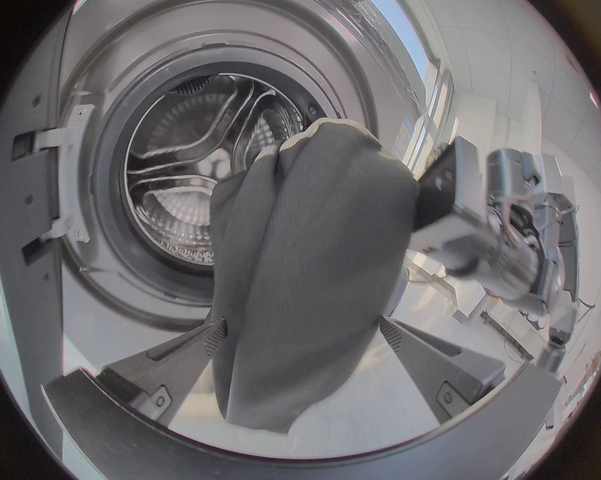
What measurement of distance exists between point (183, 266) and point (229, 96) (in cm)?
41.3

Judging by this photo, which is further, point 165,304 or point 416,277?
point 416,277

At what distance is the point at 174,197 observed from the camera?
35.0 cm

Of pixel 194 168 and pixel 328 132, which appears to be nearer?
pixel 328 132

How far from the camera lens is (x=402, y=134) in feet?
0.833

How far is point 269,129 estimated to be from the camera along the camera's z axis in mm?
411

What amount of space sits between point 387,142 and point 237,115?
355mm

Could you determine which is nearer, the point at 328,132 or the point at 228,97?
the point at 328,132

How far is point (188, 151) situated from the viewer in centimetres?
30.9

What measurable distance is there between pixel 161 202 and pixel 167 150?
134mm

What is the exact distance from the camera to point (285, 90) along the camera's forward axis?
0.158 metres

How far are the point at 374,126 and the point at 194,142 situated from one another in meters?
0.387

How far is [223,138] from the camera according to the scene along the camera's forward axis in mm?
339

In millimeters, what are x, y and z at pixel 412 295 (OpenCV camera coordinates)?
(1578, 799, 1941)

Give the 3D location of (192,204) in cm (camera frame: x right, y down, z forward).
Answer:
(-29.4, -9.5, 38.5)

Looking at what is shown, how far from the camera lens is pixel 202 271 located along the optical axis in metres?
0.247

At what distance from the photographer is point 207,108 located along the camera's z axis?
0.293 meters
